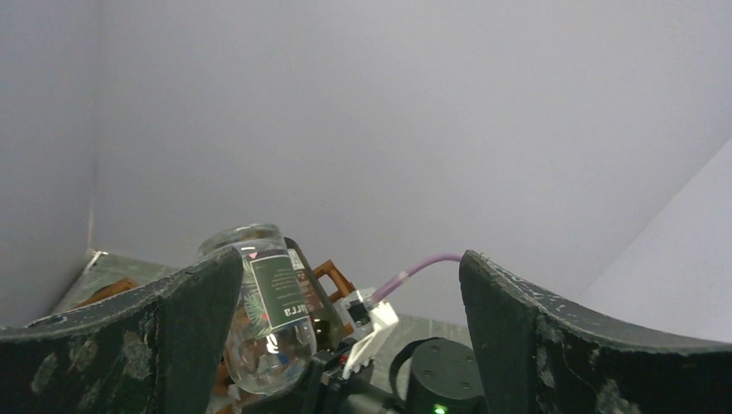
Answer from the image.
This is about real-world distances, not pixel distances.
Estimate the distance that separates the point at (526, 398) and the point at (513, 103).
approximately 709 millimeters
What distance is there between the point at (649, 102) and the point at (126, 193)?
approximately 1052 millimeters
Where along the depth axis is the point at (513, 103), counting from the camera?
approximately 708 millimeters
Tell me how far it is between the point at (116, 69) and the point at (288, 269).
approximately 493 millimeters
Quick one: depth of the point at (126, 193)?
approximately 723 millimeters
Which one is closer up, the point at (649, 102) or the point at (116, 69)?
the point at (116, 69)
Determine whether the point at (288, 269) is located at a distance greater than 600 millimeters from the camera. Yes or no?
no
